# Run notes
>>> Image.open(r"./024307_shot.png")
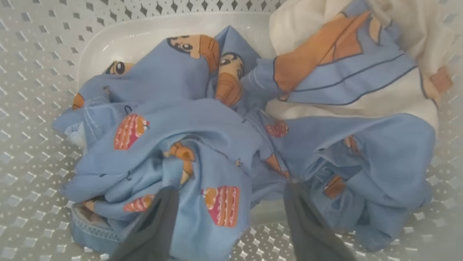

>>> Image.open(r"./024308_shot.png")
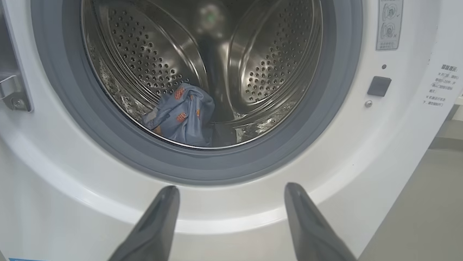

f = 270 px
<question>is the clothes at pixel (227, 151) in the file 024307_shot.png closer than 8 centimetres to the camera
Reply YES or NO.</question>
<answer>NO</answer>
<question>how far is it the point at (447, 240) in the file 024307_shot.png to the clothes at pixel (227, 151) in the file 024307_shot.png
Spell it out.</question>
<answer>Thirteen centimetres</answer>
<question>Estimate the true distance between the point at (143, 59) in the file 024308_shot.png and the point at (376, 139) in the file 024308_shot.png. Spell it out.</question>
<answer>Forty-nine centimetres</answer>
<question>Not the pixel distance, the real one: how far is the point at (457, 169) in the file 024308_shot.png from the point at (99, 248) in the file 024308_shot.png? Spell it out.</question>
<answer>One hundred thirty-one centimetres</answer>
